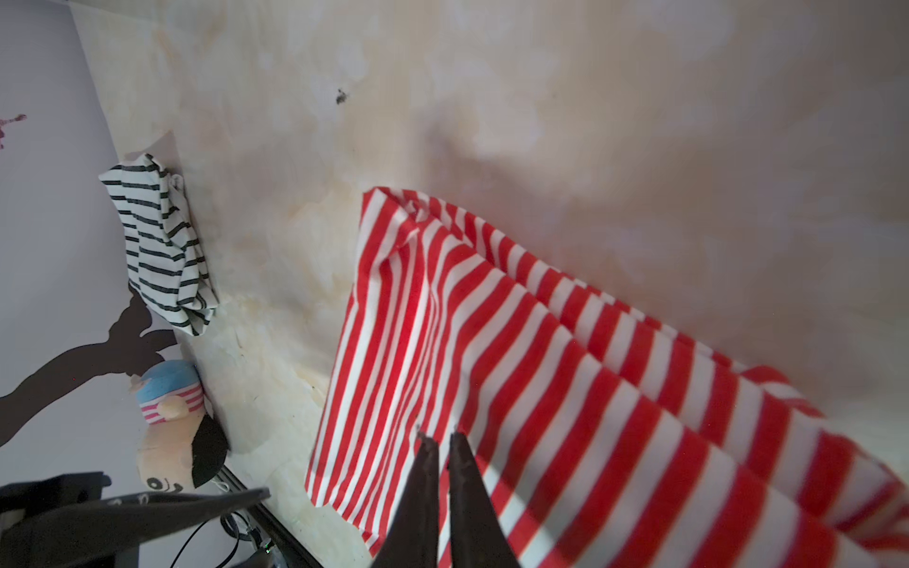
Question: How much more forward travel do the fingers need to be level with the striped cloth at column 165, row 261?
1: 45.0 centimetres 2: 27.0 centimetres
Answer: 2

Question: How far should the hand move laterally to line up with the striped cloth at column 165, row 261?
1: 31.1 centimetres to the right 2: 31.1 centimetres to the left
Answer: 2

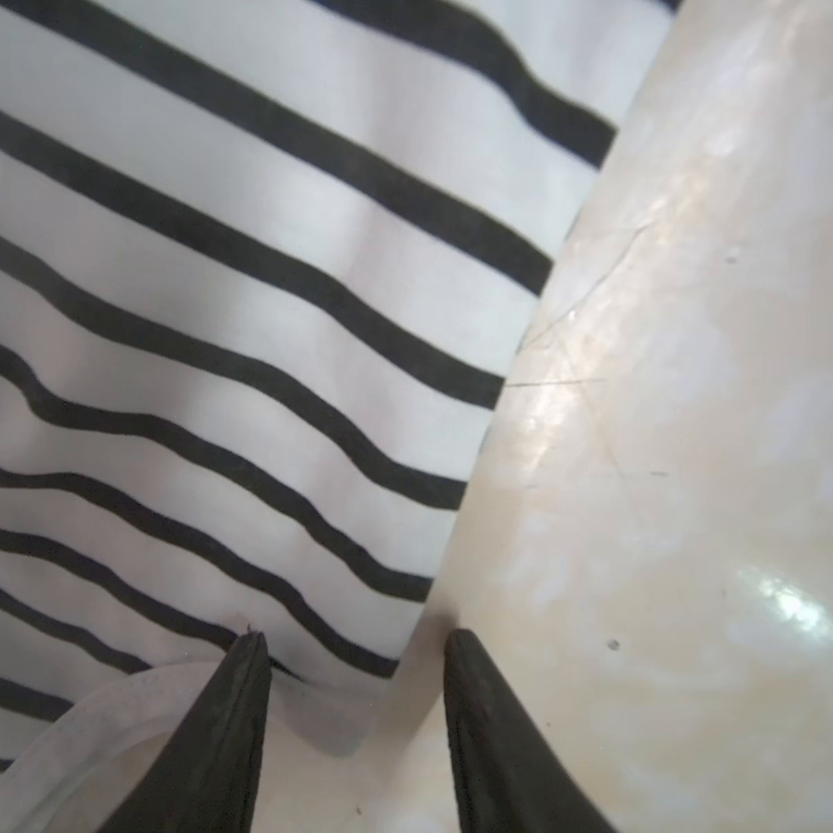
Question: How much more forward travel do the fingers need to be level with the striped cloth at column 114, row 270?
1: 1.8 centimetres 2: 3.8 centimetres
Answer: 1

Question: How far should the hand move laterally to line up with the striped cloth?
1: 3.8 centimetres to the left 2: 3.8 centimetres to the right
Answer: 1

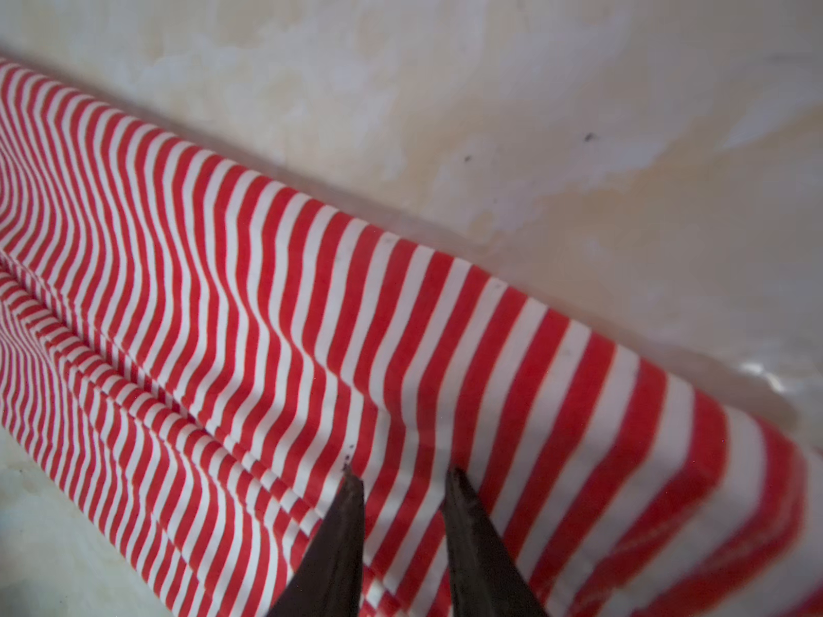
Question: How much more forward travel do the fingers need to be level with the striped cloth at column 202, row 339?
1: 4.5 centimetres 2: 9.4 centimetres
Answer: 1

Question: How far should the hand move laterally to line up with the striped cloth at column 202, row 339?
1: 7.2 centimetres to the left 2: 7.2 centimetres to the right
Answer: 1

